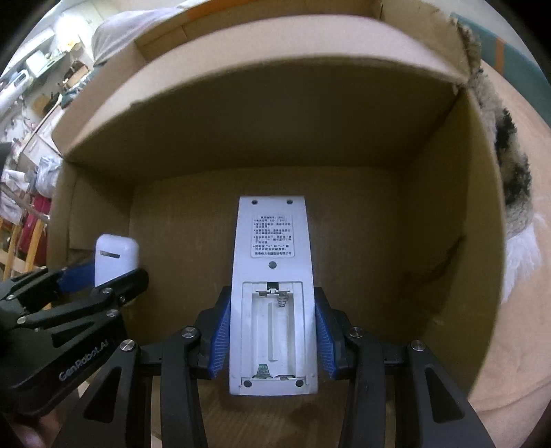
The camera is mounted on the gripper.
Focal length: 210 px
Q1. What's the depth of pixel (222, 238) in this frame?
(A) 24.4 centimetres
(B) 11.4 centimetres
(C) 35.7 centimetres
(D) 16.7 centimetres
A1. (D) 16.7 centimetres

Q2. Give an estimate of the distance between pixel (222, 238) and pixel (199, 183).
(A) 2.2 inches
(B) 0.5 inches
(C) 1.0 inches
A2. (A) 2.2 inches

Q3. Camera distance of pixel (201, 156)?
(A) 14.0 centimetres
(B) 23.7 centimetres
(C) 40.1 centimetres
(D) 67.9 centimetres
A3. (A) 14.0 centimetres

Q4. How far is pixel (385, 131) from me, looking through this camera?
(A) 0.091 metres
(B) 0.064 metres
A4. (A) 0.091 metres

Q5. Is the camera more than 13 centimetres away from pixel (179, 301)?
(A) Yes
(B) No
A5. (A) Yes

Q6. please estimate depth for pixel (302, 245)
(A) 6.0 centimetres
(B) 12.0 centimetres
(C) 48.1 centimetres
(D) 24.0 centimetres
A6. (B) 12.0 centimetres

